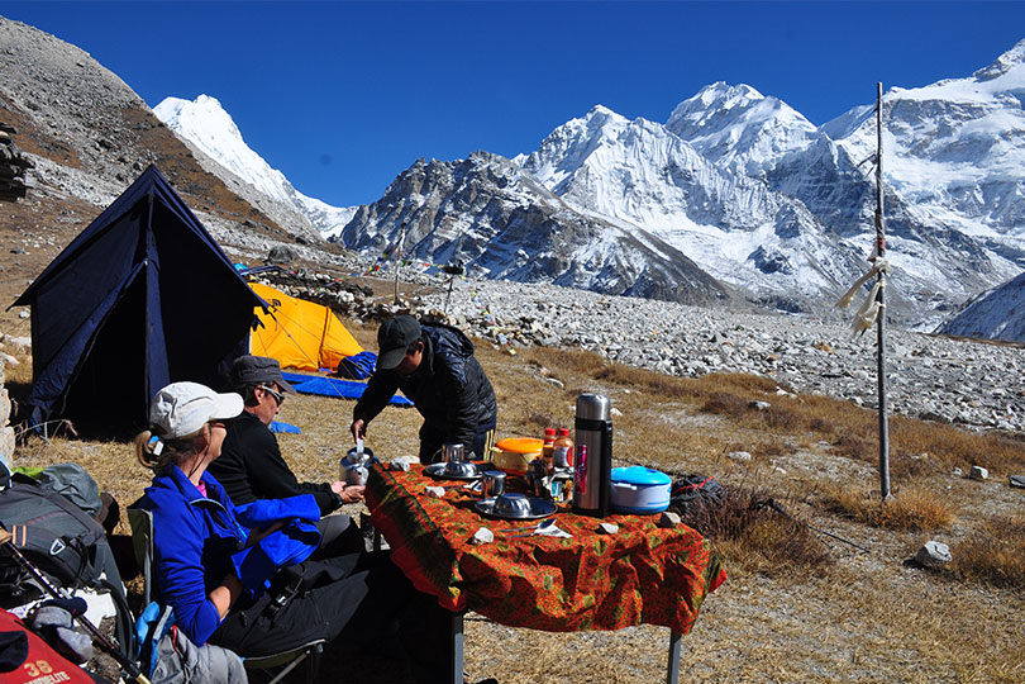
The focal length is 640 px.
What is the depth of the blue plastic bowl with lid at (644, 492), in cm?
282.6
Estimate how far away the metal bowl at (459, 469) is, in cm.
330.9
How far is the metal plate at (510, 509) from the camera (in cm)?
273.8
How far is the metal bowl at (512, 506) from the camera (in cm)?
269.9
